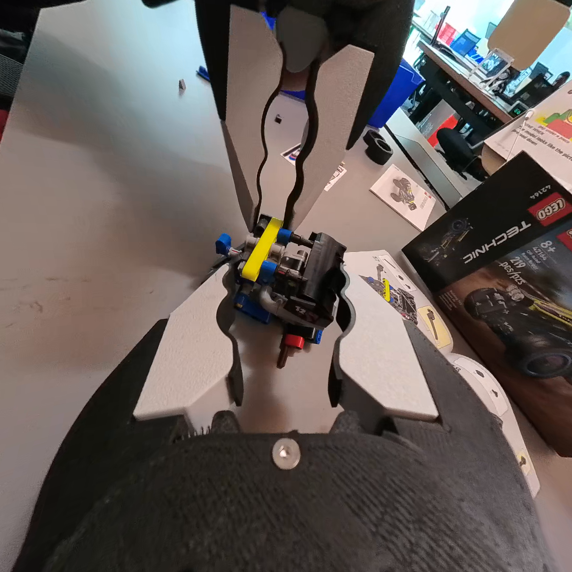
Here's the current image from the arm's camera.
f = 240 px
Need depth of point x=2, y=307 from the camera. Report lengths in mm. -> Point x=2, y=307 has a depth from the camera of 129 millimetres.
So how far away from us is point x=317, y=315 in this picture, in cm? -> Measured from the camera, point x=317, y=315 is 13.9 centimetres away.
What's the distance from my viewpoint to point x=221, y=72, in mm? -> Looking through the camera, point x=221, y=72 is about 111 millimetres away.
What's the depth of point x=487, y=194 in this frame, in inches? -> The distance between the lens and point x=487, y=194 is 9.0 inches.
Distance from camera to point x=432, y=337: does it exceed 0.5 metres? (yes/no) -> No
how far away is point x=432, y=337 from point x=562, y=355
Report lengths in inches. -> The direct distance between point x=562, y=355 and point x=432, y=337 works out to 4.1 inches.
